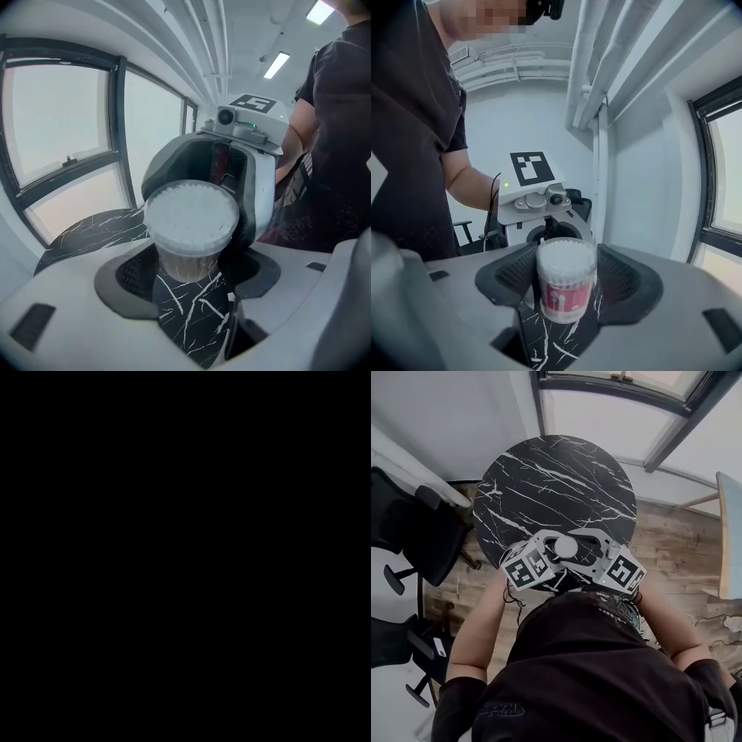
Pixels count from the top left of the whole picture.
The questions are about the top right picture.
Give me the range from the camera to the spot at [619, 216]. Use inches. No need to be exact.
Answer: About 37 inches
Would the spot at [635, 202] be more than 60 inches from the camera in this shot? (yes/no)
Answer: No
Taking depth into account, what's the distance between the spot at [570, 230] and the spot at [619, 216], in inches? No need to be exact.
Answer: About 41 inches
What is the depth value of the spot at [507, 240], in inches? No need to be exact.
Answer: About 4 inches
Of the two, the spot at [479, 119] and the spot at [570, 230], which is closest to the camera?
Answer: The spot at [570, 230]
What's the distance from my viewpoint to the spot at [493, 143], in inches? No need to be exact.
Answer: About 56 inches
